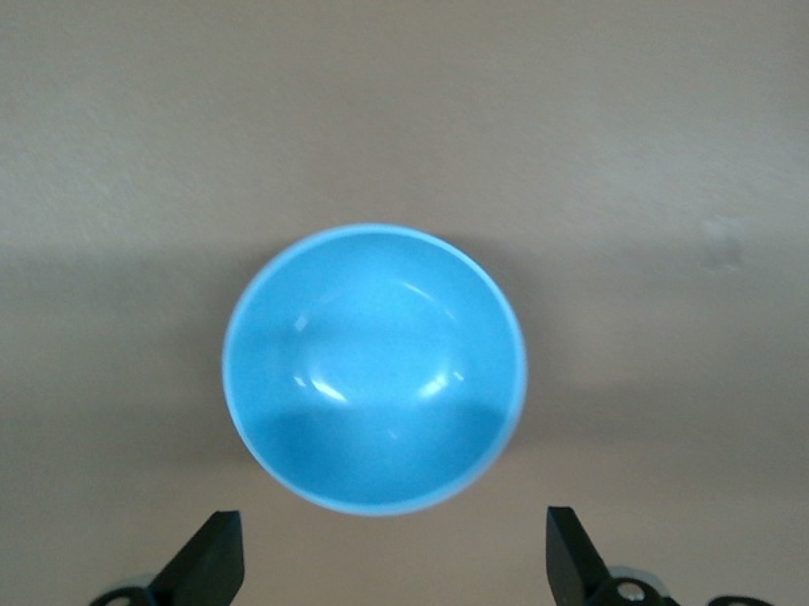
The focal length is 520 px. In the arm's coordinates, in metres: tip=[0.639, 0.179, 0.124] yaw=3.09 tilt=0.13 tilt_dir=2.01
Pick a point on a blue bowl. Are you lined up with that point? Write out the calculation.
Blue bowl: at (373, 366)
Going straight down, the gripper lands at: (397, 399)
Gap right in the picture ≈ -0.012 m
Gap up in the picture ≈ 0.018 m
Picture right, in the arm's axes = (cos(yaw), sin(yaw)) = (cos(3.09), sin(3.09)) = (-0.999, 0.052)
Picture up, in the arm's axes = (-sin(yaw), cos(yaw)) = (-0.052, -0.999)
Move = gap right · picture right + gap up · picture up = -0.012 · (-0.999, 0.052) + 0.018 · (-0.052, -0.999) = (0.011, -0.019) m
Goal = tip + move = (0.639, 0.179) + (0.011, -0.019) = (0.650, 0.160) m
Length of the move = √(0.011² + (-0.019)²) = 0.022 m
Lined up (within 0.02 m)? 0.022 ≥ 0.02, so no
